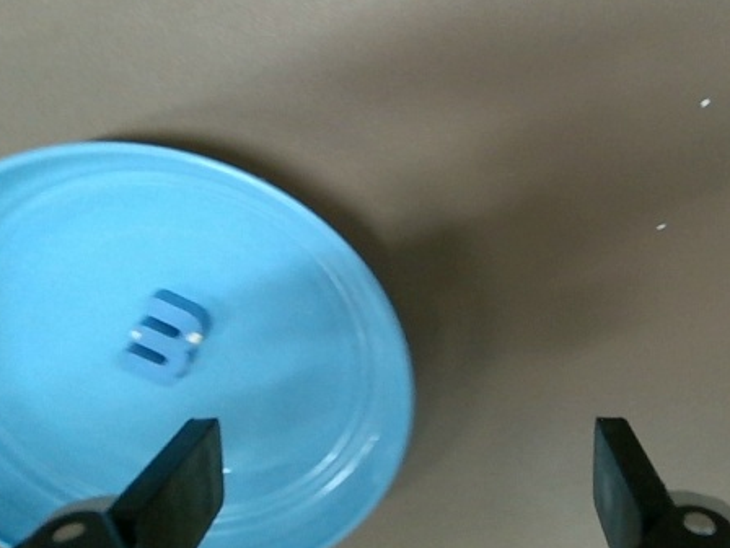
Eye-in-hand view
To line the hand up with the blue plate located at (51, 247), how far left or right, and how far up or down?
14.0 centimeters to the left / 3.5 centimeters up
Going 4 centimeters along the direction the fingers point: short of the blue plate still? Reply YES or NO.
YES
